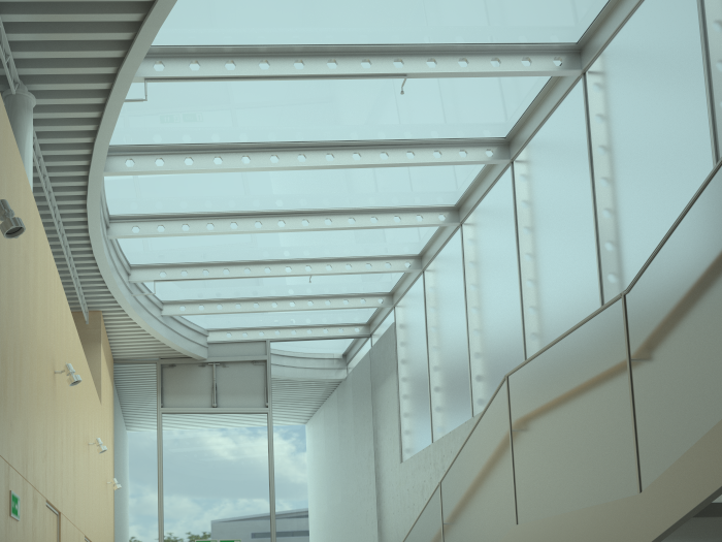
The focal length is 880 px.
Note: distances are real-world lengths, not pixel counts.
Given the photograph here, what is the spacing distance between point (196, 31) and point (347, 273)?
5.91 meters

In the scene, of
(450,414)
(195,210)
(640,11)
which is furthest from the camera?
(450,414)

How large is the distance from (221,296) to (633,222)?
26.3ft

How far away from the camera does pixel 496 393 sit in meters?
6.09

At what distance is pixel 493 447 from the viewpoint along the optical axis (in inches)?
239

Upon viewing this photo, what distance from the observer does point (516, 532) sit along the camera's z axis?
18.1ft

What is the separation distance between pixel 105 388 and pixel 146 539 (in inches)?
121

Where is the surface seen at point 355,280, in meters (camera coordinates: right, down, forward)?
(-0.10, 0.17, 14.33)

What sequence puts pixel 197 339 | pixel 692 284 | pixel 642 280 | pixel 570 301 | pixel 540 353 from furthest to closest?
pixel 197 339 → pixel 570 301 → pixel 540 353 → pixel 642 280 → pixel 692 284

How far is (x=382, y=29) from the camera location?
8212 mm

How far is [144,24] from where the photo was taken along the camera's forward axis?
673cm

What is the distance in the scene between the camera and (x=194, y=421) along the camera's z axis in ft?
50.5

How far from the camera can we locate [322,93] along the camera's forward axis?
9020 millimetres

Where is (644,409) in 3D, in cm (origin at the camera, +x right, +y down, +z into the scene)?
(135, 66, 425)

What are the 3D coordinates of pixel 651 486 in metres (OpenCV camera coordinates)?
(1.36, 0.99, 4.07)

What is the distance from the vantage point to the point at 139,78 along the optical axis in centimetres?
793

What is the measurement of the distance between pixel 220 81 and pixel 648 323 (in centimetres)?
497

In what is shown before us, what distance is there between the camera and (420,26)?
8251mm

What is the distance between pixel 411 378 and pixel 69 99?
7725 mm

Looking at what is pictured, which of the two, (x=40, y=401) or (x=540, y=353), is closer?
(x=540, y=353)

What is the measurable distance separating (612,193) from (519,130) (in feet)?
7.61

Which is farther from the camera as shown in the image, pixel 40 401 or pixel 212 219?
pixel 212 219

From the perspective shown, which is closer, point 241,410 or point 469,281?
point 469,281
